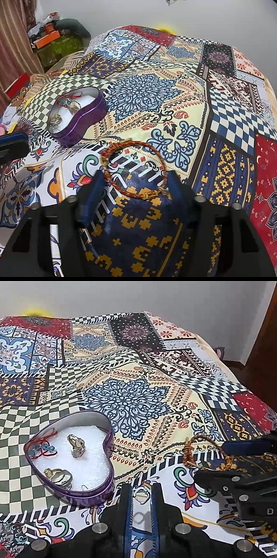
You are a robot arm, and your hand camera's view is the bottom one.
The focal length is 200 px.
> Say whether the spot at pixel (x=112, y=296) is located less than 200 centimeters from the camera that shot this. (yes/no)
Yes.
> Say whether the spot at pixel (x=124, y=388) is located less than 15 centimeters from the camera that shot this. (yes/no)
No.
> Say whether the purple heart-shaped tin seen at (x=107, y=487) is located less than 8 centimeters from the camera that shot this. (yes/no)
No.
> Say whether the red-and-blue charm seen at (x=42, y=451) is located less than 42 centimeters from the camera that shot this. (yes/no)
Yes.
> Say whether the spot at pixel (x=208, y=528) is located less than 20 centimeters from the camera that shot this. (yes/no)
Yes.
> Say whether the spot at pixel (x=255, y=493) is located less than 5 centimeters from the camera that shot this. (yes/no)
No.
